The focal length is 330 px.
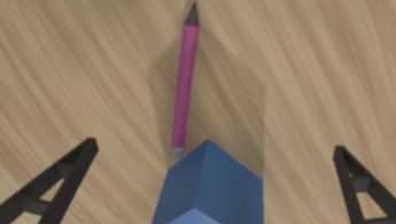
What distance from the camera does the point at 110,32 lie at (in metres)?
0.17

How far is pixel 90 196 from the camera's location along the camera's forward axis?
0.810 feet

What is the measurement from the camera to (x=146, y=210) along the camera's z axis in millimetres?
243

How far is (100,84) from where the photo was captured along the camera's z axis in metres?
0.18

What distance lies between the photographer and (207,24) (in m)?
0.15

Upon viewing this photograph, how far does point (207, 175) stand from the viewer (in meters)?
0.17

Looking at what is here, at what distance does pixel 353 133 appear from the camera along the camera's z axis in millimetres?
178

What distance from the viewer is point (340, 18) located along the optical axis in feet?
0.47

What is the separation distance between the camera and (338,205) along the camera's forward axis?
21.3cm
